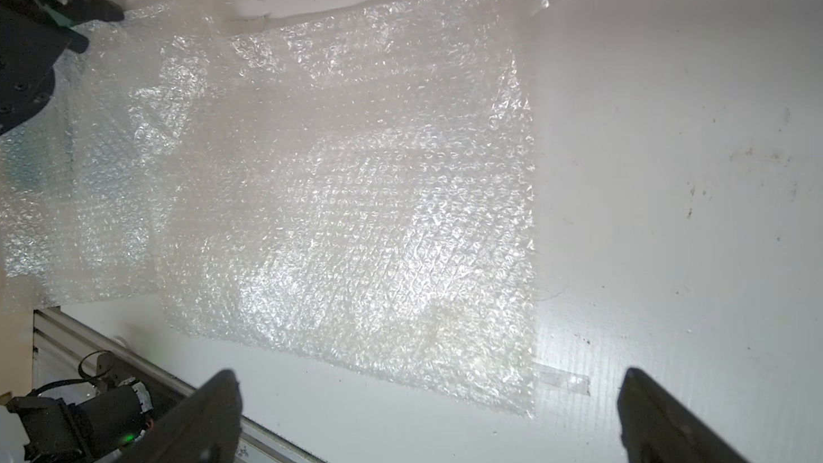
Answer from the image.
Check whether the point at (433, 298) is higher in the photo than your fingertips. Yep.
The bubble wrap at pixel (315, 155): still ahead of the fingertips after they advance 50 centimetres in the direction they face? Nope.
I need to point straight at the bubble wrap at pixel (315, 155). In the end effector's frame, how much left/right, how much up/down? 9.6 centimetres left, then 4.6 centimetres down.
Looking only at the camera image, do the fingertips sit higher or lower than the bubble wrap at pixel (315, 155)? Lower.
